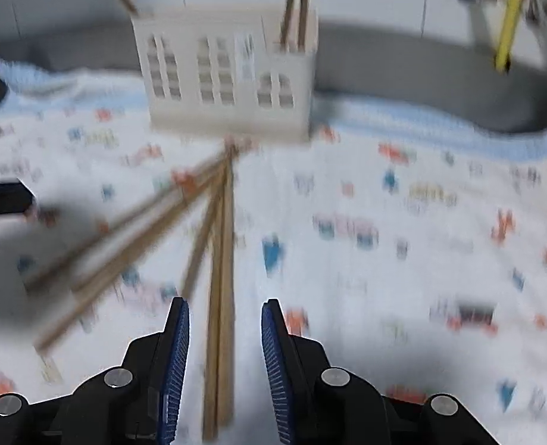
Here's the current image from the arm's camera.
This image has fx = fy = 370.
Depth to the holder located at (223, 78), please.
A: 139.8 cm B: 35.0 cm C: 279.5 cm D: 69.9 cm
B: 35.0 cm
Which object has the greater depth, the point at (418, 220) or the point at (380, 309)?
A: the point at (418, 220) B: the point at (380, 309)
A: the point at (418, 220)
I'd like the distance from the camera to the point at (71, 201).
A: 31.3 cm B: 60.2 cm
A: 31.3 cm
